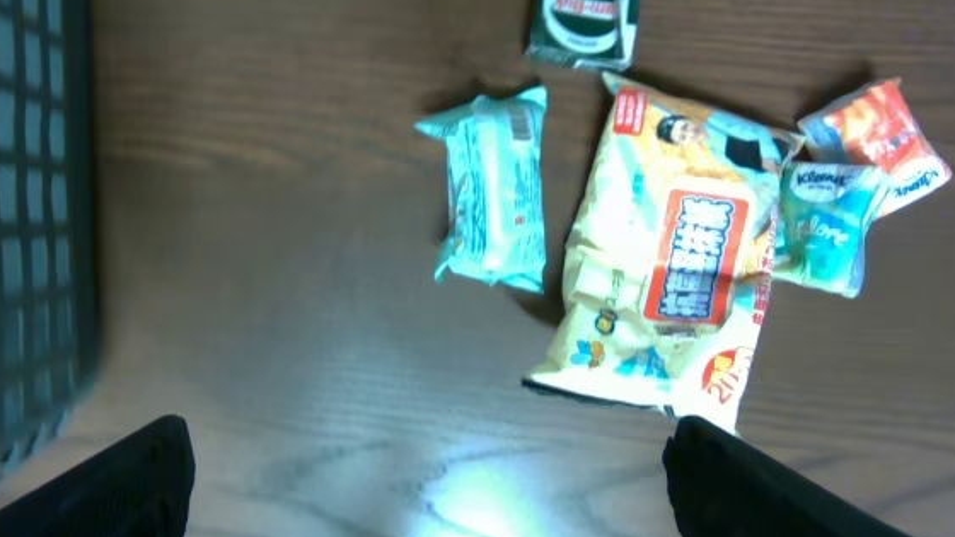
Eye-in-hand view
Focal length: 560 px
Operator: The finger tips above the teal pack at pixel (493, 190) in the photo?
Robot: no
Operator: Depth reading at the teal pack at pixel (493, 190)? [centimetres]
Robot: 32.5 cm
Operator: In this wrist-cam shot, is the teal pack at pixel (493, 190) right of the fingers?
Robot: yes
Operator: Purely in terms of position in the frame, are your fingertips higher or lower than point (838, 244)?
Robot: lower
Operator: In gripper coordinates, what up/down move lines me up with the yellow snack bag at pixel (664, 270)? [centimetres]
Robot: down: 8.1 cm
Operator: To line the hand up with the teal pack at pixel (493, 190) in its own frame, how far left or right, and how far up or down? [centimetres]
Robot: right: 4.0 cm, down: 3.7 cm
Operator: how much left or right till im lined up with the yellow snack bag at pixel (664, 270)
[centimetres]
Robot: right: 14.2 cm
